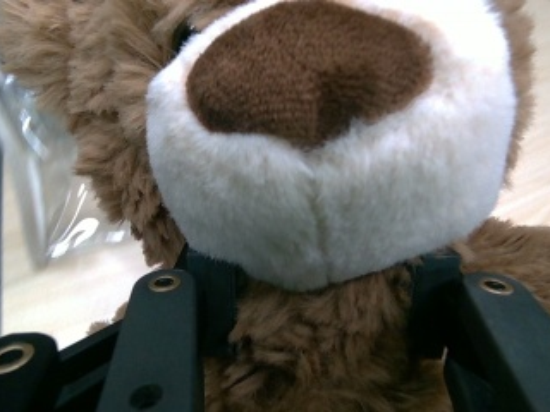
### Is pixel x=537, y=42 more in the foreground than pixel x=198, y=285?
nope

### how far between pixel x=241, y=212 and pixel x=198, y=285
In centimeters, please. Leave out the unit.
1.9

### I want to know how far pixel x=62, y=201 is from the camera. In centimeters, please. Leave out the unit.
32.4

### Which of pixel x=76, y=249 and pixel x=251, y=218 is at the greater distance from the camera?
pixel x=76, y=249

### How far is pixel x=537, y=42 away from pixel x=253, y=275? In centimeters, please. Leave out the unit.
63.0

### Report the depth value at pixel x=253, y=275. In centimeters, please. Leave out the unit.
8.1

